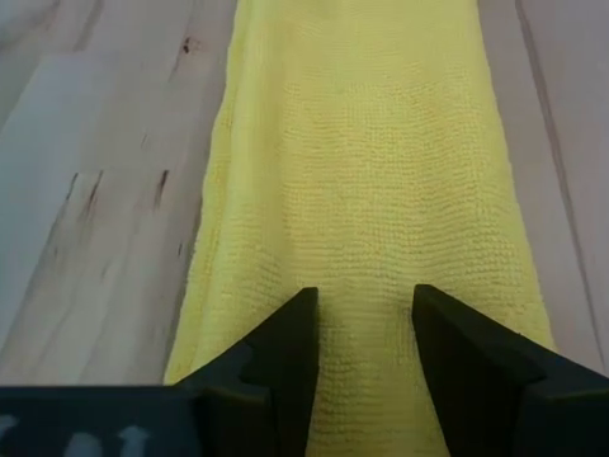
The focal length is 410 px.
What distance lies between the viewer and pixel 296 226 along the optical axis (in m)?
0.13

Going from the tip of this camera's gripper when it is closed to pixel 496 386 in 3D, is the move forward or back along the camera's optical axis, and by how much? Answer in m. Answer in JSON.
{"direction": "back", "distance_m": 0.047}

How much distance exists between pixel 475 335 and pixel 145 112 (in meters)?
0.15

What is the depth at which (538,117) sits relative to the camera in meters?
0.14

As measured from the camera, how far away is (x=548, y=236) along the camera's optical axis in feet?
0.39

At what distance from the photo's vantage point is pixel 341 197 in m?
0.13

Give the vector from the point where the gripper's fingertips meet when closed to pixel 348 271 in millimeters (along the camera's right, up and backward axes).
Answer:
(-3, 8, -8)

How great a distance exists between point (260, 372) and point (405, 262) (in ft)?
0.21

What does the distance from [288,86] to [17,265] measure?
0.11 metres

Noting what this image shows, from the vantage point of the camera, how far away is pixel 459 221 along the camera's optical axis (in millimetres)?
116

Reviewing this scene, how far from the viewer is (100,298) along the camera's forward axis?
0.13 metres

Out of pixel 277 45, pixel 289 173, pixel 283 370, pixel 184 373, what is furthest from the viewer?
pixel 277 45

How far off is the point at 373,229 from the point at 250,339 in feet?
0.20

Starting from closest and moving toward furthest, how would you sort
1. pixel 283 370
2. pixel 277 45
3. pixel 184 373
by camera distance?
pixel 283 370
pixel 184 373
pixel 277 45

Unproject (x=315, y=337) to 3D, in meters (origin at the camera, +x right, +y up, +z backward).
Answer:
(0.002, -0.024, -0.090)

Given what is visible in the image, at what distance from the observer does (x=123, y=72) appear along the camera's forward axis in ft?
0.62

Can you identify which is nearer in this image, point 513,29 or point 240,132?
point 240,132

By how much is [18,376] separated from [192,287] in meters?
0.06

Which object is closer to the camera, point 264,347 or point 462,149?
point 264,347

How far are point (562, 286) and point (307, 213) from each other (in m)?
0.08

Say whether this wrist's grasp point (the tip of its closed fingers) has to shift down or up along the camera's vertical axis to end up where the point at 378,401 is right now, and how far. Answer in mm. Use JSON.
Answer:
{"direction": "down", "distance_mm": 23}

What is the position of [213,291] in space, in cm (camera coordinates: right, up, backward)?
(-2.5, -1.7, -11.4)

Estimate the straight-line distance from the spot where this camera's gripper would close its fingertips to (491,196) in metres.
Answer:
0.05

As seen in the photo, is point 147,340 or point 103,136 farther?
point 103,136

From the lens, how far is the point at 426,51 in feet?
0.50

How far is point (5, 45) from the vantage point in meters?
0.21

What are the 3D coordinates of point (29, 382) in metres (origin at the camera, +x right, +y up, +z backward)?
(-0.081, -0.046, -0.124)
